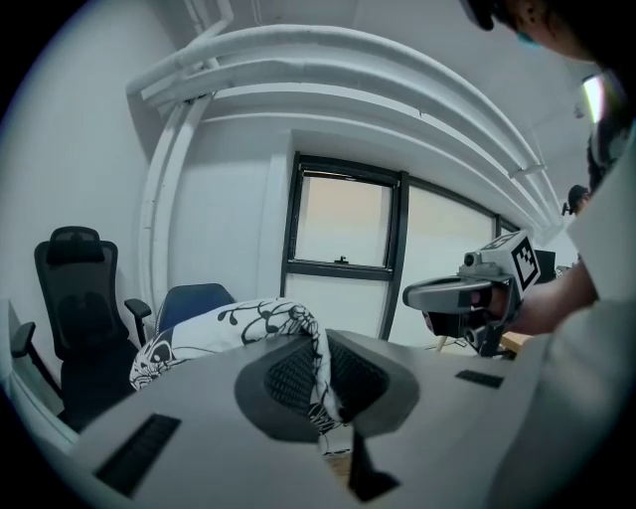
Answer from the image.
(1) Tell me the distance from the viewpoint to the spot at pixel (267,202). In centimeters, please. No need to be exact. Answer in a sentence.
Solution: In this image, the depth of the spot at pixel (267,202) is roughly 81 centimeters.
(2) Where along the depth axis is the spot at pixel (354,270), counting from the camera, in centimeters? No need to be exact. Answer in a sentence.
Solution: The image puts the spot at pixel (354,270) at a depth of 114 centimeters.
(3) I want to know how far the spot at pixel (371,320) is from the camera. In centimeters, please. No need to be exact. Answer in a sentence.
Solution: The distance between the camera and the spot at pixel (371,320) comes out to 124 centimeters.
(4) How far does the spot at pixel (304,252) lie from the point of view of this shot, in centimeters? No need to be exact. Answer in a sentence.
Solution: The distance between the lens and the spot at pixel (304,252) is 120 centimeters.
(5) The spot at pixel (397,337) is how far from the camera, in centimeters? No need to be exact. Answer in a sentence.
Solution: Measured from the camera, the spot at pixel (397,337) is 121 centimeters away.
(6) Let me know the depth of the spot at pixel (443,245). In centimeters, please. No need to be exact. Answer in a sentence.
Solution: The spot at pixel (443,245) is at a depth of 121 centimeters.
